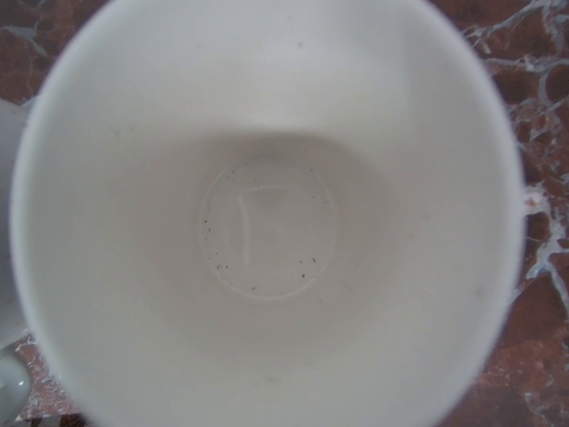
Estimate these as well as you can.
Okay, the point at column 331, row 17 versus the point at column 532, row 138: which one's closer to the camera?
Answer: point at column 331, row 17
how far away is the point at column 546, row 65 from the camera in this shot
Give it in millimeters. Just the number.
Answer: 152
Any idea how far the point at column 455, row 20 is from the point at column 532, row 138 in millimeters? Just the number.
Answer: 78
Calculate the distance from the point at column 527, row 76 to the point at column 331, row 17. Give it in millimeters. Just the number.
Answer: 173
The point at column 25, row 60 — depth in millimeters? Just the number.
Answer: 131
